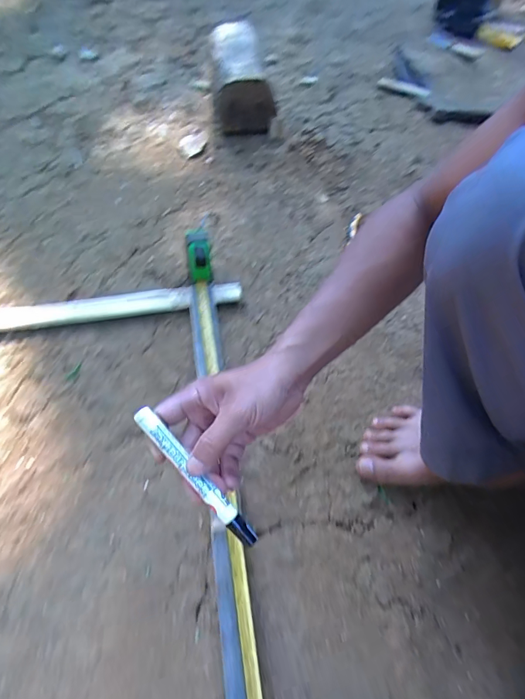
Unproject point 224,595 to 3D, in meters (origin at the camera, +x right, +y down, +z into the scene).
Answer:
(-0.041, 0.269, 0.449)

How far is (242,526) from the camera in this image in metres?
0.335

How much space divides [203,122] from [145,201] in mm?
287

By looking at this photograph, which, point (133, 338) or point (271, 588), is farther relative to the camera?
point (133, 338)

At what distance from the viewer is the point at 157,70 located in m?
1.069

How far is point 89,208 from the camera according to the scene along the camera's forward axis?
0.794 metres

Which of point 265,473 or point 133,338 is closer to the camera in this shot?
point 265,473

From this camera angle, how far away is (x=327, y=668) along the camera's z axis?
434 mm

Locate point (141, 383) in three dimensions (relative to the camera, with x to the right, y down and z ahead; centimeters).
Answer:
(-17.8, 5.0, 60.4)

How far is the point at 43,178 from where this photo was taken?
85.1 cm

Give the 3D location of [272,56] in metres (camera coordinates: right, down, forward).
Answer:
(0.026, -0.788, 1.105)

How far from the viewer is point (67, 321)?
62.8 cm

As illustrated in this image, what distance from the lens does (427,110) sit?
3.506 ft

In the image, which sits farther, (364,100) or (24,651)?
(364,100)

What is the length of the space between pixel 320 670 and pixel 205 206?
73.8 cm

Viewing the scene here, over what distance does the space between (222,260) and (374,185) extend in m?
0.402

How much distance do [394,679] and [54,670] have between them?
0.355m

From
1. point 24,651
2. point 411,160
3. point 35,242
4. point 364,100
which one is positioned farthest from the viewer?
point 364,100

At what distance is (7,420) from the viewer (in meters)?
0.563

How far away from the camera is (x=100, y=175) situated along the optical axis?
859 millimetres

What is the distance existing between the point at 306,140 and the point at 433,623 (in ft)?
2.952

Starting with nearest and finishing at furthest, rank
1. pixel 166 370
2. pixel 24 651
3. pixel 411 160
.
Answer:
1. pixel 24 651
2. pixel 166 370
3. pixel 411 160

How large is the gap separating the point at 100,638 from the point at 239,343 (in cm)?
39.6
